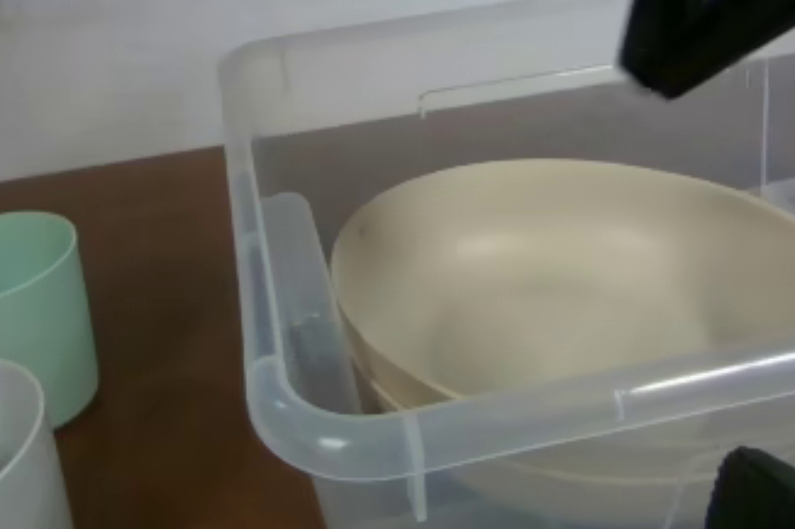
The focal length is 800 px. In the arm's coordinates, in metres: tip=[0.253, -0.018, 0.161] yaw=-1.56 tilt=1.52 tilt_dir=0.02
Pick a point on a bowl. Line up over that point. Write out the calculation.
Bowl: pixel (584, 286)
Where the gripper would land: below the image
Error right in the image: about 0.098 m
Error up in the image: about 0.240 m
Image right, in the arm's axes = (cos(yaw), sin(yaw)) = (cos(-1.56), sin(-1.56)) = (0.011, -1.000)
Image up, in the arm's axes = (-sin(yaw), cos(yaw)) = (1.000, 0.011)
Move = error right * image right + error up * image up = 0.098 * (0.011, -1.000) + 0.240 * (1.000, 0.011) = (0.241, -0.095) m
Target = tip + move = (0.253, -0.018) + (0.241, -0.095) = (0.494, -0.113) m
Length of the move = sqrt(0.241^2 + (-0.095)^2) = 0.259 m
Lined up before the move (within 0.02 m)? 0.259 >= 0.02, so no
